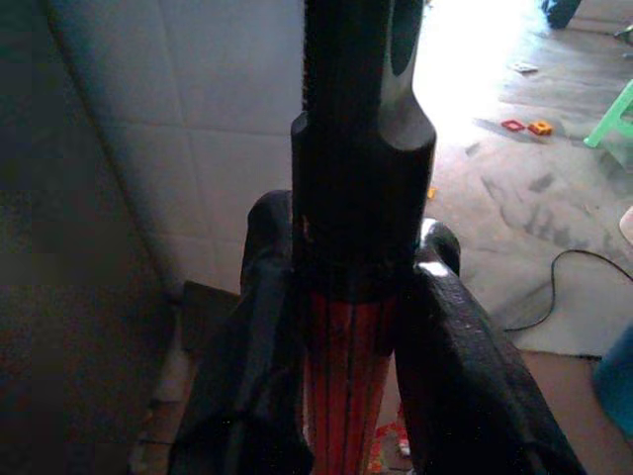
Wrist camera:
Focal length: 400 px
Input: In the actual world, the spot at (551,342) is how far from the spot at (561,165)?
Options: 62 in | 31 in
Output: 31 in
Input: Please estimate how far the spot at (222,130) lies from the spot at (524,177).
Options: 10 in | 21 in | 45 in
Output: 45 in
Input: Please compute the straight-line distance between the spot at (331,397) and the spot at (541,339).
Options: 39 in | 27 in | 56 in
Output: 39 in
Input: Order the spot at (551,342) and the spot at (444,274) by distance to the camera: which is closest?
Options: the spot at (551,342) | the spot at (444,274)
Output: the spot at (444,274)
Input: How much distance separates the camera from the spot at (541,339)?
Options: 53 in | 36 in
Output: 36 in
